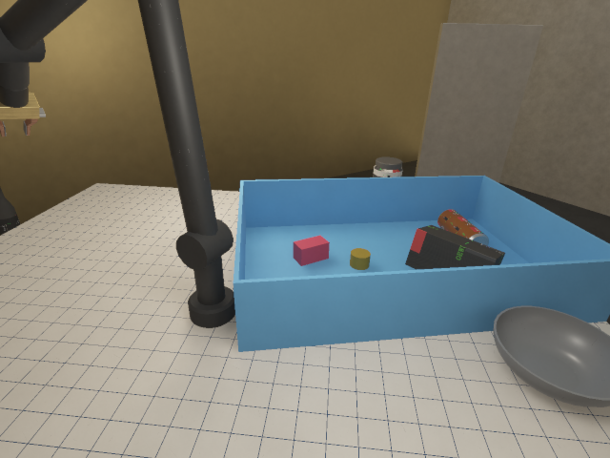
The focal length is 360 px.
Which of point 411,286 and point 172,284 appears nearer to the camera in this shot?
point 411,286

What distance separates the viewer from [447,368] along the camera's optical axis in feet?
1.63

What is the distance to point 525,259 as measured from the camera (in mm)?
755

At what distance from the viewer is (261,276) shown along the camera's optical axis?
679mm

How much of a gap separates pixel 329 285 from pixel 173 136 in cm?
27.5

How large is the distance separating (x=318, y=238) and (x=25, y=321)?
0.52 meters

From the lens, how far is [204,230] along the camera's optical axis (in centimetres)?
49.5

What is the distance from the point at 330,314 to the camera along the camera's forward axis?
0.50 meters

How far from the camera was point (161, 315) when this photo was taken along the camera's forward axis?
0.58 metres

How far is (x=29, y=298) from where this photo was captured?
609mm

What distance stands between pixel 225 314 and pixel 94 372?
0.604 ft

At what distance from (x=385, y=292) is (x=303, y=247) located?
0.24 metres

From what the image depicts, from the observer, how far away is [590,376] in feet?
1.58

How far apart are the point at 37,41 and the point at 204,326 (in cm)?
45.8

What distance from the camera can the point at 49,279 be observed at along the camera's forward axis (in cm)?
65.9

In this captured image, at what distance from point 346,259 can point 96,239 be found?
0.55 m

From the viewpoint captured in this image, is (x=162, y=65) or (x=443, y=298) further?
(x=443, y=298)

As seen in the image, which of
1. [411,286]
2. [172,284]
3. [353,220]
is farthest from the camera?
[353,220]

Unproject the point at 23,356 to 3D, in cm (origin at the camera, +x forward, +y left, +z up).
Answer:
(49.6, 39.2, -17.7)

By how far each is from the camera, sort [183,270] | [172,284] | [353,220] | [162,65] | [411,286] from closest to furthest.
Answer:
1. [162,65]
2. [411,286]
3. [172,284]
4. [183,270]
5. [353,220]

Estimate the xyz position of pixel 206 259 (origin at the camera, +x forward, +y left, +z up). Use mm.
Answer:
(491, 136, -41)

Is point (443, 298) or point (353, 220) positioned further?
point (353, 220)

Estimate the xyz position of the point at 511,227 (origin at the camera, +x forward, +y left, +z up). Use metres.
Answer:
(0.794, -0.459, 0.003)
